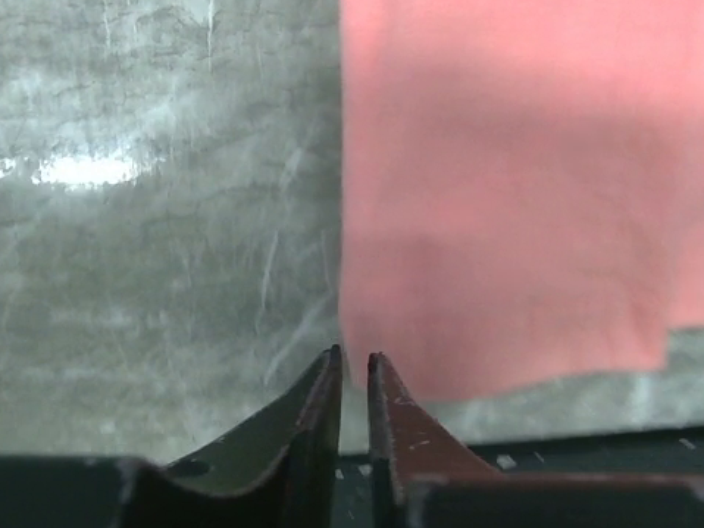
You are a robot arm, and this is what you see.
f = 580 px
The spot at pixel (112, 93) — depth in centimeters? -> 14.3
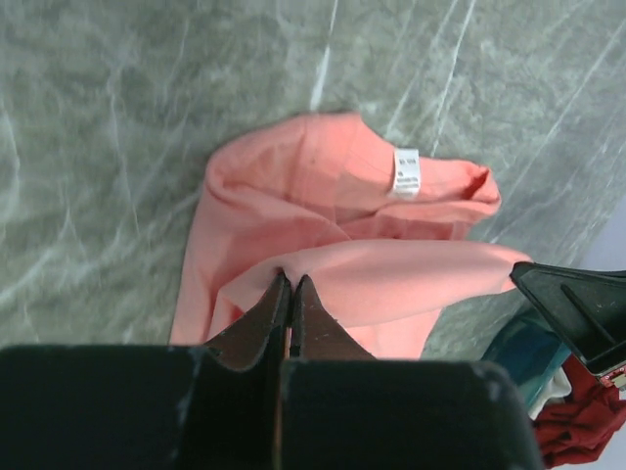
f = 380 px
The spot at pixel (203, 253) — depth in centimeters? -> 18.2
